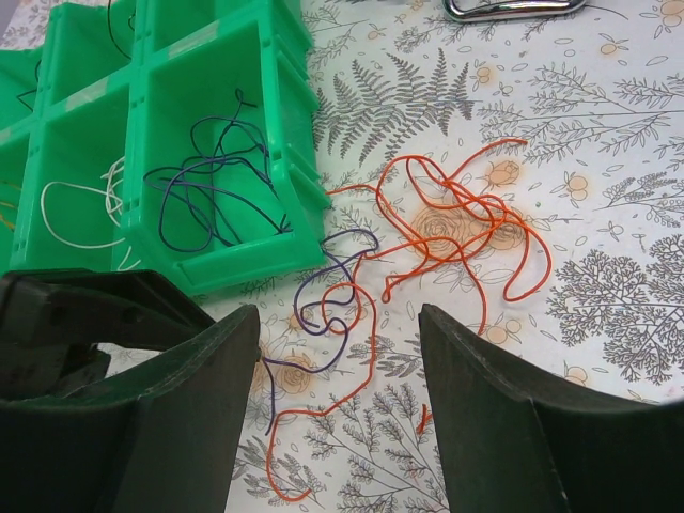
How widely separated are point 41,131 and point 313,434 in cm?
34.6

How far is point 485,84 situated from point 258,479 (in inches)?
12.63

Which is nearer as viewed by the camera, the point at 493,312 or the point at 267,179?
the point at 493,312

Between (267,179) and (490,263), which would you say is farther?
(267,179)

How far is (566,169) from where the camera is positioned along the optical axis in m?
0.263

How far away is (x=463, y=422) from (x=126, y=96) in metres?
0.367

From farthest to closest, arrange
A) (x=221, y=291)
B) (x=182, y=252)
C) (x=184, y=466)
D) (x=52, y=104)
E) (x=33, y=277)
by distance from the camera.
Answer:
(x=52, y=104)
(x=221, y=291)
(x=182, y=252)
(x=33, y=277)
(x=184, y=466)

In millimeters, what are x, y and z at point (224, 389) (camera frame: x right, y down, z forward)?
(-30, 33, 107)

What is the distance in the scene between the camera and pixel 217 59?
1.049 ft

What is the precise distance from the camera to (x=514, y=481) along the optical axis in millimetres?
69

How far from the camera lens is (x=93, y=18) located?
444mm

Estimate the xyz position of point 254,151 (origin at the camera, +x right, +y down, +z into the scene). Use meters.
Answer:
(-0.076, -0.095, 0.364)

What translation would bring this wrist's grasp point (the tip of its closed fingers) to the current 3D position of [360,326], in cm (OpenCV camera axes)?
(1.4, 2.6, 13.9)

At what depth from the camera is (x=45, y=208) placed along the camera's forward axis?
34.5 centimetres

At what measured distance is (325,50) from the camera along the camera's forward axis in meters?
0.370

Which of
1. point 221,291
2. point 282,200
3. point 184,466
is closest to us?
point 184,466

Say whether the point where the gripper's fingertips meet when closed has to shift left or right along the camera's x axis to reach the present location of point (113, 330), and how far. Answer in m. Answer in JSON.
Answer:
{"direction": "left", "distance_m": 0.093}

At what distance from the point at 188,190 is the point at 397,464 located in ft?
0.817

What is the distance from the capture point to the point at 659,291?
226 millimetres

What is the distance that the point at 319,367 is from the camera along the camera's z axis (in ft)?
0.957

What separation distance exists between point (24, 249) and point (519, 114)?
38.5 centimetres

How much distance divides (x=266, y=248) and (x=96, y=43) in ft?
1.132

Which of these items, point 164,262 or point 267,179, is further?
point 267,179

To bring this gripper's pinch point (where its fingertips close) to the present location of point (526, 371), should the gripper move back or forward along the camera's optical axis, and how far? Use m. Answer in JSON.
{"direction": "back", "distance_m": 0.062}

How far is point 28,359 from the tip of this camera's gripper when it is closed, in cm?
12.4

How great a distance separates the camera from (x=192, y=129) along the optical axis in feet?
1.163

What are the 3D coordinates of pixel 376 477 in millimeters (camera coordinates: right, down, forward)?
(21, 133, 258)
